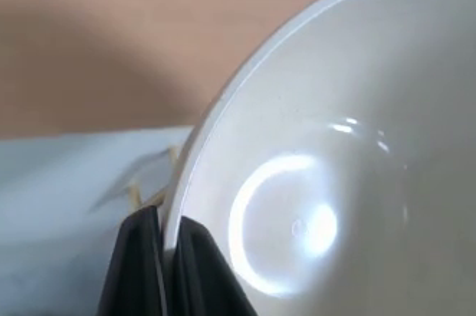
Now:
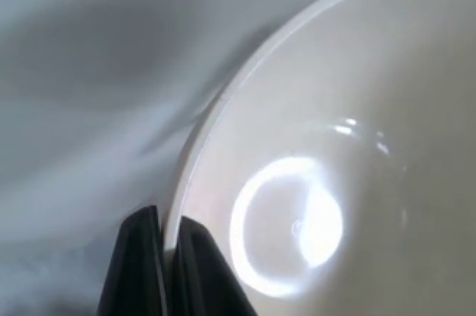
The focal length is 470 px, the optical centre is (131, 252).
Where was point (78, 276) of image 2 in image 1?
[61, 287]
